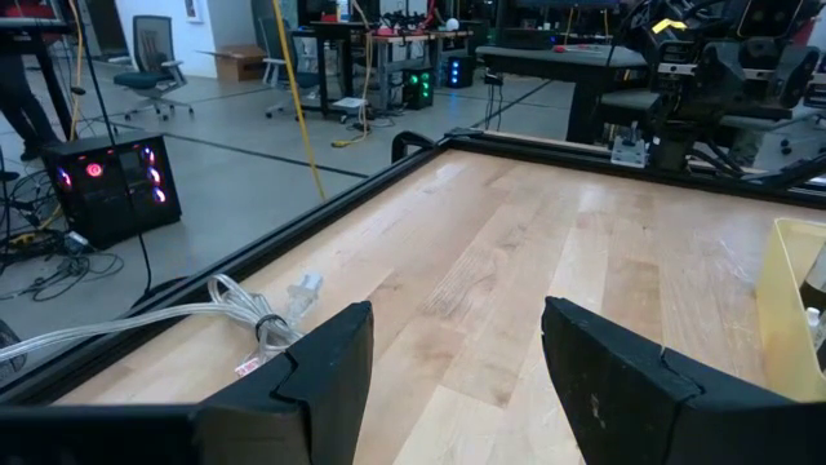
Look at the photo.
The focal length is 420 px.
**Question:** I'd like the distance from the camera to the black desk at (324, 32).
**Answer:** 429.0 centimeters

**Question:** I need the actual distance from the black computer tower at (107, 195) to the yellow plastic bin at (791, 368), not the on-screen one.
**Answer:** 261.3 centimeters

